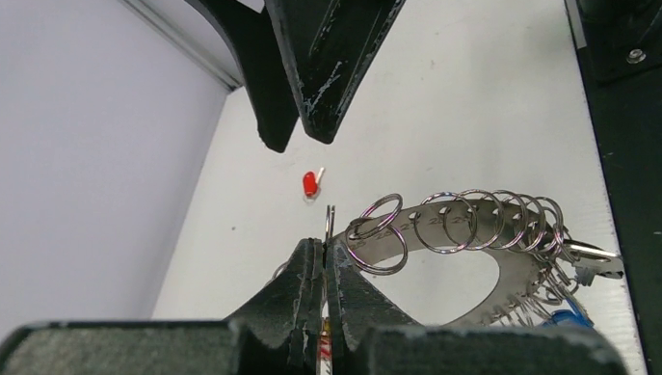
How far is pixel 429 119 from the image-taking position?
531 mm

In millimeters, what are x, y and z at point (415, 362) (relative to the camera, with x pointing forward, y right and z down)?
(32, 7, 13)

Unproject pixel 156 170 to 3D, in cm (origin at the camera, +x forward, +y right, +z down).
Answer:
(78.2, -32.7, -3.2)

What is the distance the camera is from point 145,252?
0.737m

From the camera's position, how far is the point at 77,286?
2.109 ft

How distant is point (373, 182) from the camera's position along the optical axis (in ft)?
1.763

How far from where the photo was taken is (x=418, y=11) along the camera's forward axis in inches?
25.60

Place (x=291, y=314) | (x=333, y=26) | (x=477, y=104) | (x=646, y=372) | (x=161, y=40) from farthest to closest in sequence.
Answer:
(x=161, y=40), (x=477, y=104), (x=646, y=372), (x=333, y=26), (x=291, y=314)

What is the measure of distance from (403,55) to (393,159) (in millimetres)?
184

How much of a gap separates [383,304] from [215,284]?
0.596 meters

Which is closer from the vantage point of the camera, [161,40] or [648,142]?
[648,142]

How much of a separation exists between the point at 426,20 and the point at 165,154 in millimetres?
526

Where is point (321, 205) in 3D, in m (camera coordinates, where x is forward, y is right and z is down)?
(0.575, -0.013, 0.025)

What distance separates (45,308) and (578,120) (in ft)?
2.402

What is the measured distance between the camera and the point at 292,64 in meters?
0.178

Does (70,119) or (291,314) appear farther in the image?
(70,119)

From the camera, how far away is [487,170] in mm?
442

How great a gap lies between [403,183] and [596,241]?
0.215m

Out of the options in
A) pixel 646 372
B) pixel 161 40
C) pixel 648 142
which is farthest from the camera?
pixel 161 40

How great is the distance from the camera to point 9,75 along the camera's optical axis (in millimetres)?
625

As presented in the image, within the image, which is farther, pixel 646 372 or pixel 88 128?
pixel 88 128

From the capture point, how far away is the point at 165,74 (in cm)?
83.8

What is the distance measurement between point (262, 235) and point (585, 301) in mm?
426
